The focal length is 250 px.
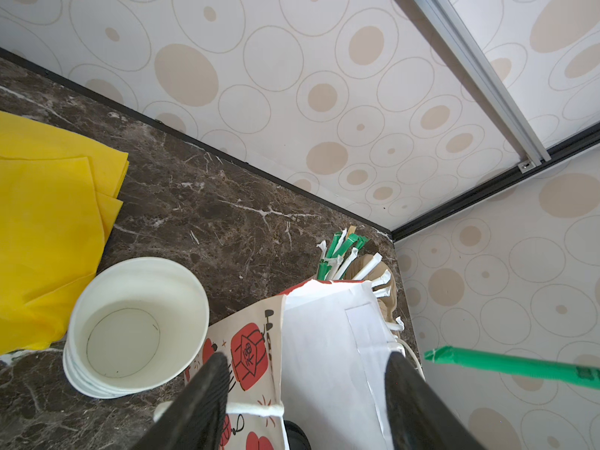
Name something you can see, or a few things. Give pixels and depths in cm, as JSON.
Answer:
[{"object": "paper bag", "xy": [323, 350], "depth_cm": 30.9}, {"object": "napkin", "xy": [26, 233], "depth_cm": 27.5}]

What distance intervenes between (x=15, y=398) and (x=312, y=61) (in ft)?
1.843

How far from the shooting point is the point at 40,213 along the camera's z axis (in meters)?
0.284

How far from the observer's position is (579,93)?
491 mm

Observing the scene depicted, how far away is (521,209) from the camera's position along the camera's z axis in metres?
0.648

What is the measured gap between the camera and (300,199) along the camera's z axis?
65.4cm

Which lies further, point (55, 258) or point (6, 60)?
point (6, 60)

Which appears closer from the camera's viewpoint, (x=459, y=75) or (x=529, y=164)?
(x=459, y=75)

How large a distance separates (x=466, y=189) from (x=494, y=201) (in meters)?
0.076

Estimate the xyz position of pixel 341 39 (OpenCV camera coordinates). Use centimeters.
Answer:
(6.9, -28.5, 41.3)

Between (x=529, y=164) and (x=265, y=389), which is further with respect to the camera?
(x=529, y=164)

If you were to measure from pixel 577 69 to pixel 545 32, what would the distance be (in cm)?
12.3

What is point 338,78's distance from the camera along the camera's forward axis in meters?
0.467

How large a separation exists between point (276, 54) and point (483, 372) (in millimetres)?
821

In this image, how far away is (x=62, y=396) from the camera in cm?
27.9

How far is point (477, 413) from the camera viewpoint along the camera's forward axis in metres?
0.615

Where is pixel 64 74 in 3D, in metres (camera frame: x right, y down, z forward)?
(-0.402, -0.242, 0.439)

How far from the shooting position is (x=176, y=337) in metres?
0.242
